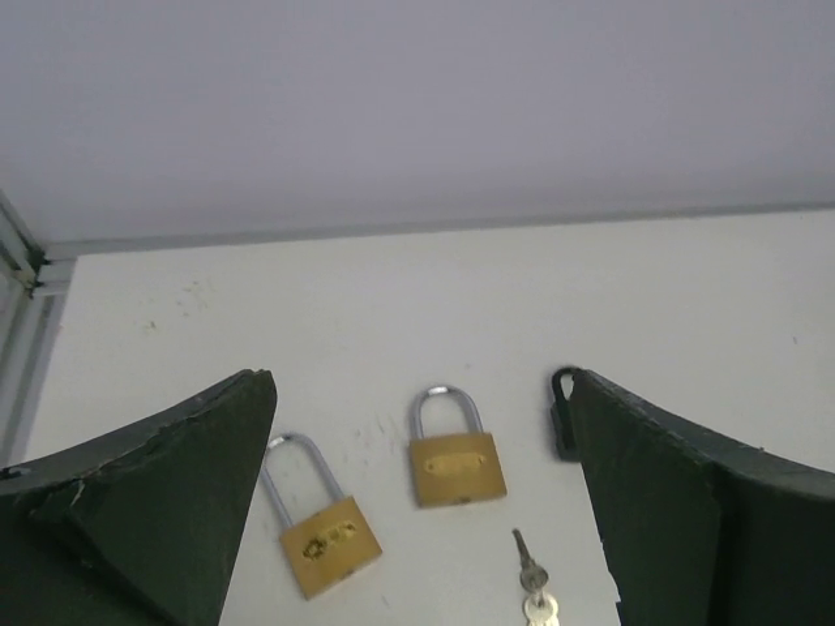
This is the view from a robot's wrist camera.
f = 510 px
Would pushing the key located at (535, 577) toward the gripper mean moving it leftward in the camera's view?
yes
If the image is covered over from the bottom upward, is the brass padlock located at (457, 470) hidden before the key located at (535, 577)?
no
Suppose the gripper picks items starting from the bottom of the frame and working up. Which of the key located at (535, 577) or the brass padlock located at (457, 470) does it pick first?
the key
